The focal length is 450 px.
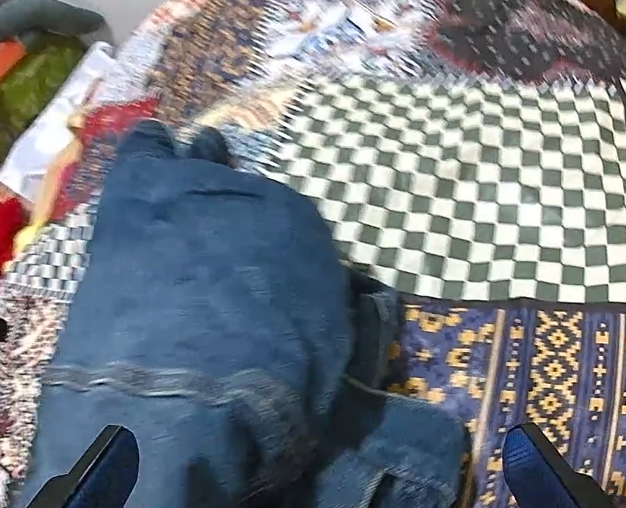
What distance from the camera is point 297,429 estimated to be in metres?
0.169

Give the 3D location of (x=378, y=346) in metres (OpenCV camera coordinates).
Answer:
(0.034, 0.048, 0.227)

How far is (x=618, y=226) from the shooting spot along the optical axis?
228mm

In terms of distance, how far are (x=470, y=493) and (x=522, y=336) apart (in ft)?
0.294

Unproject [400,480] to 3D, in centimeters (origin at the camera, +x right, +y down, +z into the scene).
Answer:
(3.7, 9.5, 16.6)

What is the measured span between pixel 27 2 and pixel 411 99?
162.0cm

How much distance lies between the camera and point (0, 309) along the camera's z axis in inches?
17.97

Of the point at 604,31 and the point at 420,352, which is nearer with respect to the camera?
the point at 420,352

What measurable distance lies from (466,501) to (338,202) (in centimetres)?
20.8

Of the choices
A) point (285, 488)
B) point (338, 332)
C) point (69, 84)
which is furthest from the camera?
point (69, 84)

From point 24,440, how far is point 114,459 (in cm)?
42.4

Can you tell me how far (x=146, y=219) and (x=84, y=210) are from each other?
9.59 inches

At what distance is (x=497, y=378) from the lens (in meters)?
0.216

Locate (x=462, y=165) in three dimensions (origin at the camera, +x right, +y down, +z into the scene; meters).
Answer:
(0.104, -0.063, 0.295)

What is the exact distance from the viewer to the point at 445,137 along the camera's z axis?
12.25 inches

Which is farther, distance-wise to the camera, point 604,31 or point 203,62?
point 203,62

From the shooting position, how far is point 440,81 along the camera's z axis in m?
0.347

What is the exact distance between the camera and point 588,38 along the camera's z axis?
34.9 centimetres

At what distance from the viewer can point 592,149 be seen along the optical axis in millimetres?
264

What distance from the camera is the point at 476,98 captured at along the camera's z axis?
322mm

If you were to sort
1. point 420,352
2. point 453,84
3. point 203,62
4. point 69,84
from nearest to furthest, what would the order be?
point 420,352
point 453,84
point 203,62
point 69,84

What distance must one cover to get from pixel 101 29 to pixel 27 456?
169.7cm

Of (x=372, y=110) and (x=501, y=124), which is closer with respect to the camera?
(x=501, y=124)
